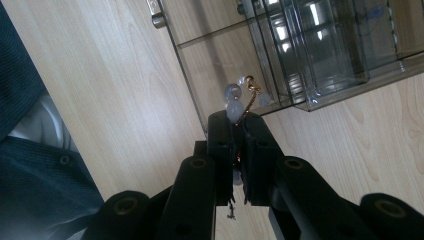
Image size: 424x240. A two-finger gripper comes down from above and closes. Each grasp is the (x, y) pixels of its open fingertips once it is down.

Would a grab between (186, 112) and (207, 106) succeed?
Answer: No

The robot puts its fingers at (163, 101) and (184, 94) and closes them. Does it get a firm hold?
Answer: No

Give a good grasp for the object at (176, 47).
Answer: [[174, 77], [196, 70]]

